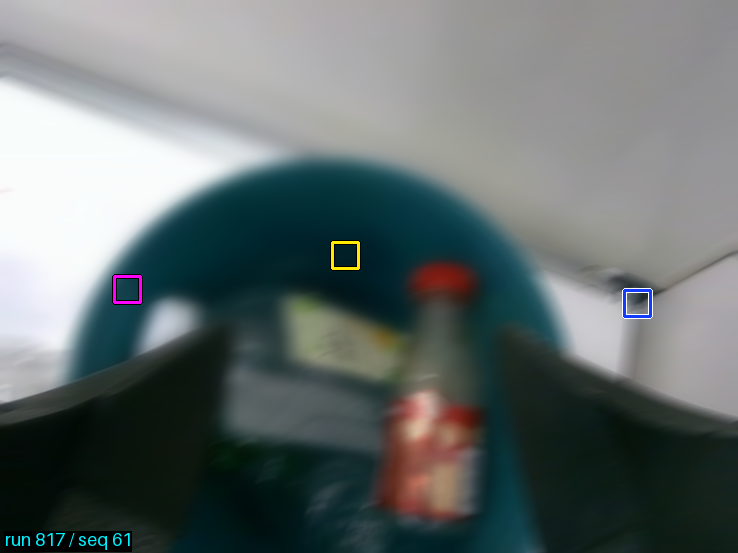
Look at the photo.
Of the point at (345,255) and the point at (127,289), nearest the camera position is the point at (127,289).
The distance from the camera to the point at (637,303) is 57.0 centimeters.
